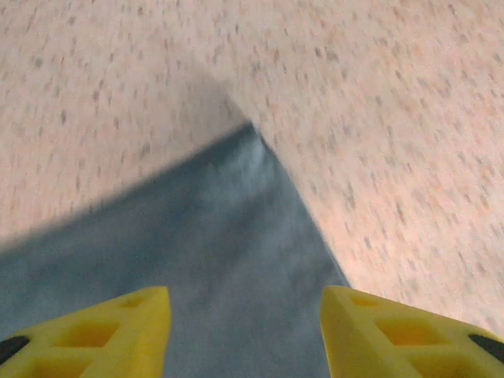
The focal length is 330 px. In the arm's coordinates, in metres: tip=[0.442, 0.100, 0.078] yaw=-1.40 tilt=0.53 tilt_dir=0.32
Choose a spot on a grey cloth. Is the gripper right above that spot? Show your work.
Grey cloth: at (219, 229)
Going straight down, the gripper lands at: (255, 263)
Gap right in the image ~ -0.017 m
Gap up in the image ~ 0.016 m
Image right, in the arm's axes = (cos(yaw), sin(yaw)) = (cos(-1.40), sin(-1.40)) = (0.170, -0.985)
Image up, in the arm's axes = (-sin(yaw), cos(yaw)) = (0.985, 0.170)
Move = gap right * image right + gap up * image up = -0.017 * (0.170, -0.985) + 0.016 * (0.985, 0.170) = (0.013, 0.019) m
Goal = tip + move = (0.442, 0.100) + (0.013, 0.019) = (0.455, 0.119) m
Length of the move = sqrt(0.013**2 + 0.019**2) = 0.023 m
Lined up (within 0.02 m)? 0.023 >= 0.02, so no
